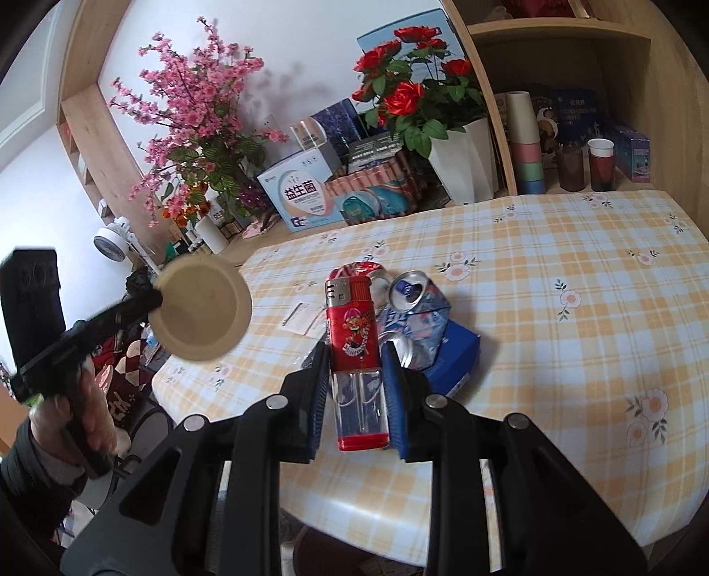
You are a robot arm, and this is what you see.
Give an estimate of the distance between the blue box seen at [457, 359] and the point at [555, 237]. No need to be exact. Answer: Roughly 29 cm in a straight line.
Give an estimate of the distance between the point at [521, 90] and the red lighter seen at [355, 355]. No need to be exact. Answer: Roughly 85 cm in a straight line.
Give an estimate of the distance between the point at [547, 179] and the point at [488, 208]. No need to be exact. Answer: Roughly 24 cm in a straight line.
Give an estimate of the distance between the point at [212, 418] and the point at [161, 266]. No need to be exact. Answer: Roughly 177 cm in a straight line.
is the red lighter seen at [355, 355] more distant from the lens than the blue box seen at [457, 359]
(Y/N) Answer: N
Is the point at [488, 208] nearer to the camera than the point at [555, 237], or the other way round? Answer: Looks like the point at [555, 237].
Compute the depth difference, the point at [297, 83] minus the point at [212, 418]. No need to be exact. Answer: 43 cm farther.
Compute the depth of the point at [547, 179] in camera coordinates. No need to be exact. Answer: It's about 52 cm away.
